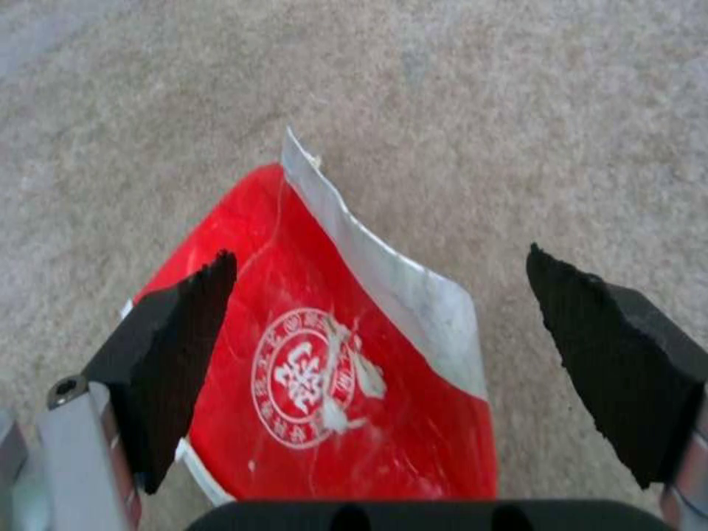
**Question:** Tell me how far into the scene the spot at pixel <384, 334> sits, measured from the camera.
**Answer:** The camera is 12.2 cm from the spot at pixel <384, 334>.

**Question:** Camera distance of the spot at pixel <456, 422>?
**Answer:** Around 11.0 cm.

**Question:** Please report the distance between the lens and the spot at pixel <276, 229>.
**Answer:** Estimated at 14.8 cm.

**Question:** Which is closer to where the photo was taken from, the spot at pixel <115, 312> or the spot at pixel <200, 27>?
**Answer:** Looks like the spot at pixel <115, 312>.

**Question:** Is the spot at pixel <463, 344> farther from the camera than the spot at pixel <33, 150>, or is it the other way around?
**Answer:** I think the spot at pixel <33, 150>.

